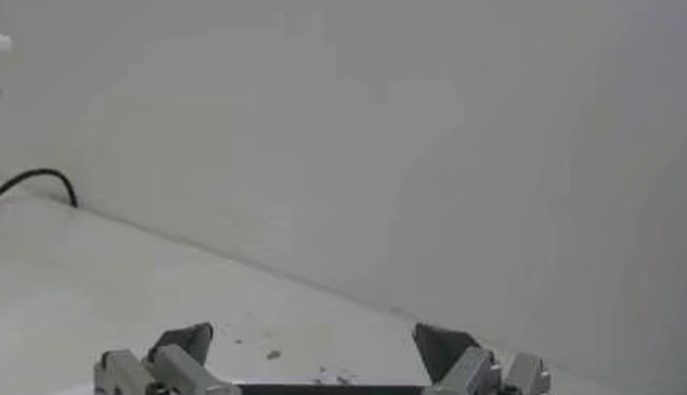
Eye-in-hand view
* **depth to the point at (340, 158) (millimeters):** 523
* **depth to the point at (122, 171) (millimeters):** 577
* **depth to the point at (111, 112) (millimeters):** 570
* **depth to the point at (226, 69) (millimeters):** 532
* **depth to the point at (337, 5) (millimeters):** 500
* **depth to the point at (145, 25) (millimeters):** 544
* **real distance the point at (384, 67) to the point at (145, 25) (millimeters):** 253
